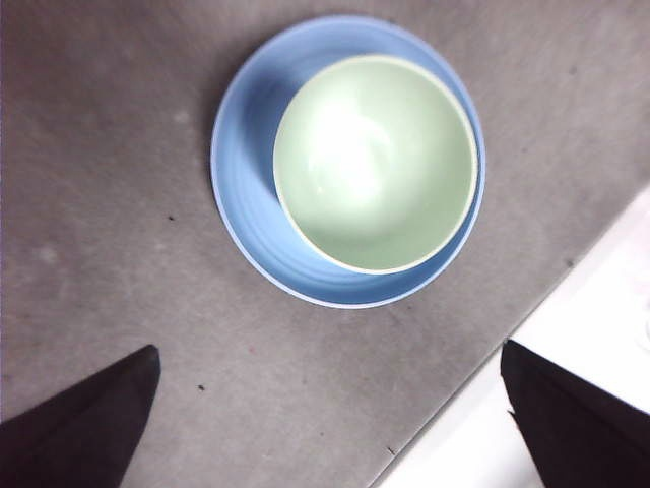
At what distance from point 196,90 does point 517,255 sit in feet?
0.93

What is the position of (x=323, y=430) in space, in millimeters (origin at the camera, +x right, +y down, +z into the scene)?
(-7, 143, 355)

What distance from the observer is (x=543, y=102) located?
15.20 inches

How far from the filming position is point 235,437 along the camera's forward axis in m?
0.34

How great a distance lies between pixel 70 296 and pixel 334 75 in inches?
8.89

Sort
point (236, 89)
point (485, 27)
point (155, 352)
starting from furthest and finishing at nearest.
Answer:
point (485, 27) > point (236, 89) > point (155, 352)

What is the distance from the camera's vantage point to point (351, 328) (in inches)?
14.09

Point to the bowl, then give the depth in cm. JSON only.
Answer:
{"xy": [374, 163], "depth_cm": 34.9}

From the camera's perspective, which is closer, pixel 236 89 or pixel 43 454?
pixel 43 454

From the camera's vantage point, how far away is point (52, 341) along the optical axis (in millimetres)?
309

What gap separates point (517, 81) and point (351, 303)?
228 mm

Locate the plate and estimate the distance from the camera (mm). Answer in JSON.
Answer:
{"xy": [244, 153], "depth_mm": 322}

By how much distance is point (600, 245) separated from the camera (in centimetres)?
40.7

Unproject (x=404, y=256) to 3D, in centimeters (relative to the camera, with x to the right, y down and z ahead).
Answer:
(4.9, 0.8, 31.2)

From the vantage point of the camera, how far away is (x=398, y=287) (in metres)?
0.34

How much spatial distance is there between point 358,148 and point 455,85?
8.4 cm

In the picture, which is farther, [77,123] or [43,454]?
[77,123]

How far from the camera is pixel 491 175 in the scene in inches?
14.93

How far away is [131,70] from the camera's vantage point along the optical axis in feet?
1.02
